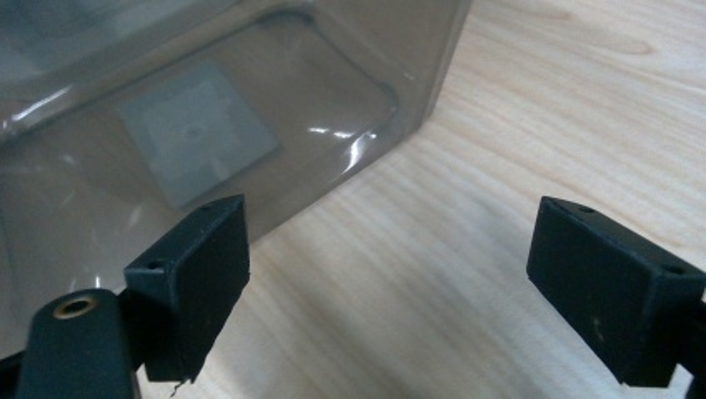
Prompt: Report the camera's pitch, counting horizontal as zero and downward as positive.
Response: ~60°

